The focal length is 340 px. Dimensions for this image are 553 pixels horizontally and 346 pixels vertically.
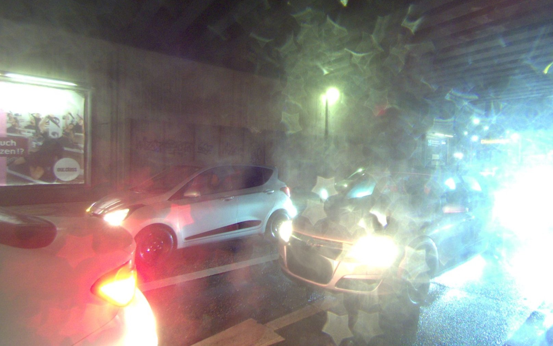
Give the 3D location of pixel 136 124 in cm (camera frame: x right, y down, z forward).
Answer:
(-439, -146, 1074)

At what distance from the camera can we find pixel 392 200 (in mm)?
5163

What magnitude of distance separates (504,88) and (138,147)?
1821 cm

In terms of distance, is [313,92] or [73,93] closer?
[73,93]

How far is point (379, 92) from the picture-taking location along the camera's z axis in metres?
19.4

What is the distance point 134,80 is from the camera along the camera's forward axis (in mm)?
10610

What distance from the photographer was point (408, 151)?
2184cm

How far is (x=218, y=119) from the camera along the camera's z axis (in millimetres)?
12602

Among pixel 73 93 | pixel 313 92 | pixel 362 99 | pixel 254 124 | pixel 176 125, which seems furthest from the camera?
pixel 362 99

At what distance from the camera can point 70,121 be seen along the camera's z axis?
9.49 meters

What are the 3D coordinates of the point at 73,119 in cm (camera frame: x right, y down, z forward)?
(-562, -143, 953)

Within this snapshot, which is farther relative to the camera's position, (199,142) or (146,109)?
(199,142)

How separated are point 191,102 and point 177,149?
1662 millimetres

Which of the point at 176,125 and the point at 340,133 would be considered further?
the point at 340,133

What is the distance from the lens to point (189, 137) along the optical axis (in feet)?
39.0

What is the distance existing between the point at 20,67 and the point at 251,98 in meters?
7.29

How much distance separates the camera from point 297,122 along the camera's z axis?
15.2 meters

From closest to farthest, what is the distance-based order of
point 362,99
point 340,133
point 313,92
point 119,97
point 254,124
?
1. point 119,97
2. point 254,124
3. point 313,92
4. point 340,133
5. point 362,99

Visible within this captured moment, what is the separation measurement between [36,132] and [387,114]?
17.2 meters

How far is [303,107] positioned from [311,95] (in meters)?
0.73

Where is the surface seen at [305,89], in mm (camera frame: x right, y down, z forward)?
(1354, -3681, 15476)

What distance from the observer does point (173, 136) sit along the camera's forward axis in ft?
37.9

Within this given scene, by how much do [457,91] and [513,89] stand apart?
2648mm
